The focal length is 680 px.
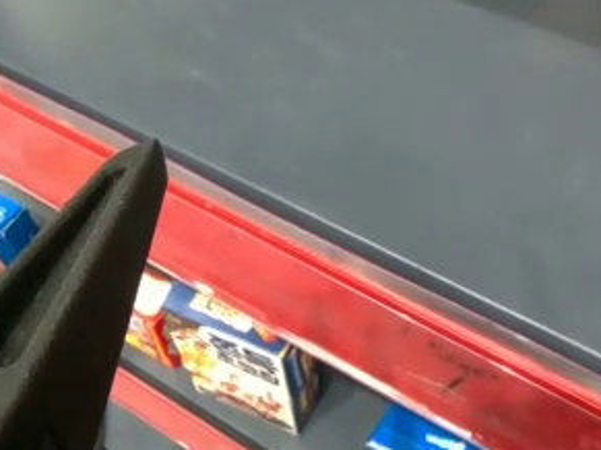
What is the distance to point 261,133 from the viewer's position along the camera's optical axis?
0.291m

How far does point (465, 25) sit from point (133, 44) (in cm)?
16.0

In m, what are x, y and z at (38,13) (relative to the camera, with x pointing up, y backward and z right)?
(0.105, -0.345, -0.129)

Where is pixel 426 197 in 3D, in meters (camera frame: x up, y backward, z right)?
(0.011, -0.265, 0.050)

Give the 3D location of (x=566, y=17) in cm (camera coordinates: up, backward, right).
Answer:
(10.4, -32.1, 13.4)

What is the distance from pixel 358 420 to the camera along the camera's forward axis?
61.2 cm

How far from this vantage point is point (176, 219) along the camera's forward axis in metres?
0.304

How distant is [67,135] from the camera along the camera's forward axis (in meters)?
0.327

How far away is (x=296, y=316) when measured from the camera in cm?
29.6

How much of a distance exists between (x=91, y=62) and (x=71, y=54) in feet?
0.042

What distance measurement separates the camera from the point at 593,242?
0.249m

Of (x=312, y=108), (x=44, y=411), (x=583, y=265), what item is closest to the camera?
(x=44, y=411)

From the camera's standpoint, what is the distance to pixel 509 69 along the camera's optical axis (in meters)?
0.303

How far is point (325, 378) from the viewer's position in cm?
63.7

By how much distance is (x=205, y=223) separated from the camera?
29.8 cm

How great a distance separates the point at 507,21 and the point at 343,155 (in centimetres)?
11.8

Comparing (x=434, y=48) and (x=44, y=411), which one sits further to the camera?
(x=434, y=48)

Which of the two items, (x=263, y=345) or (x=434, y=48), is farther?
(x=263, y=345)

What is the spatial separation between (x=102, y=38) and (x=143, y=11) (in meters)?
0.025

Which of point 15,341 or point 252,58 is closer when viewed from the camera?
point 15,341

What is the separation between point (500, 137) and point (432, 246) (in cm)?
6.4

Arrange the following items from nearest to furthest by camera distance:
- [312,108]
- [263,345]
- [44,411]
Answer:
[44,411] → [312,108] → [263,345]

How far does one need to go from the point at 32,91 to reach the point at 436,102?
18.6cm
